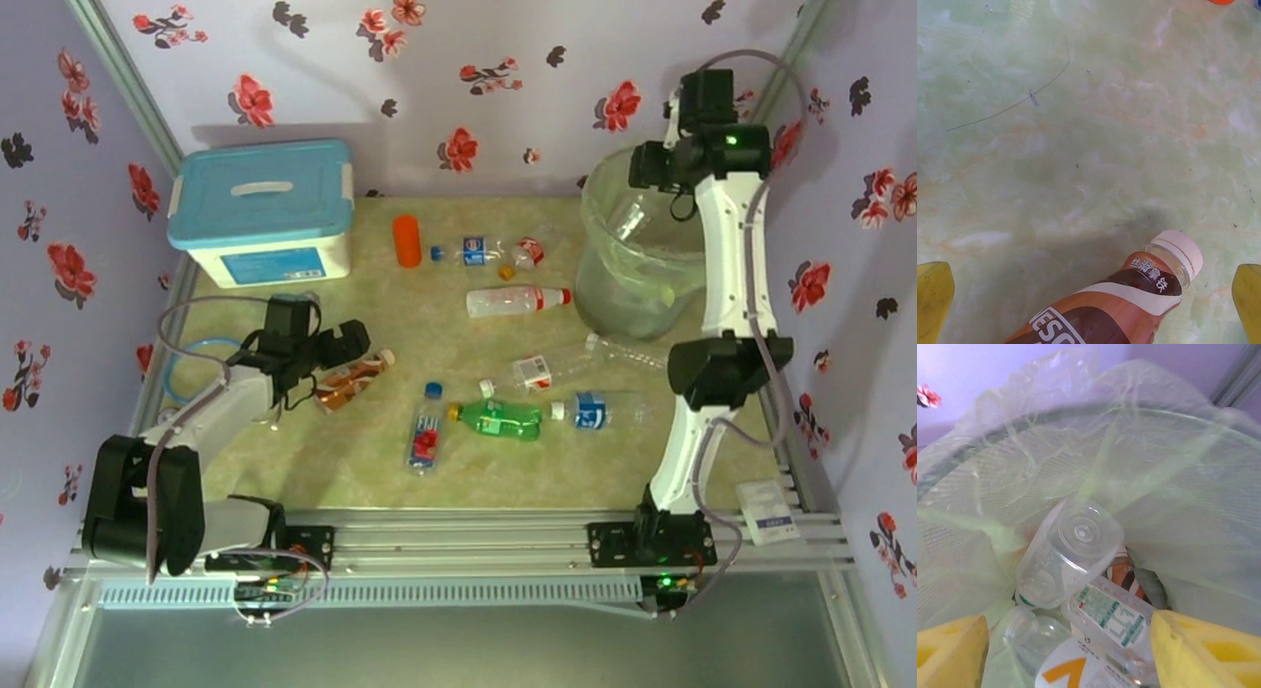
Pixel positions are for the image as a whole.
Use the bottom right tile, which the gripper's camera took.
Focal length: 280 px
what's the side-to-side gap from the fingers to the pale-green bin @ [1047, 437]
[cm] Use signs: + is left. +1.0
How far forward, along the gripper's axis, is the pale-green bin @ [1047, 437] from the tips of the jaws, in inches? 3.3
